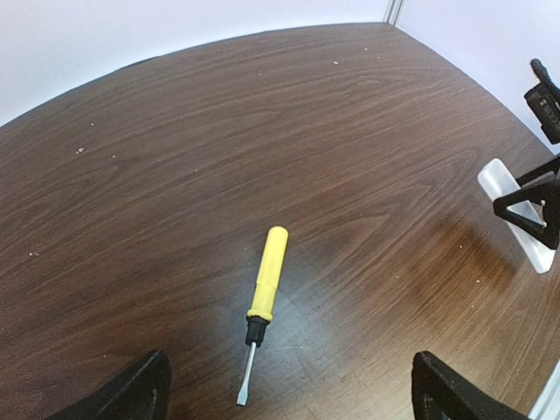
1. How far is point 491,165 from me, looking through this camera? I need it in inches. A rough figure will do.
10
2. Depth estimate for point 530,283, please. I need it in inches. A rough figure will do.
10
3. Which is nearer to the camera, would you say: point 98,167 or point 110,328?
point 110,328
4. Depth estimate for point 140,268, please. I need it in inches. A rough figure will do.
9
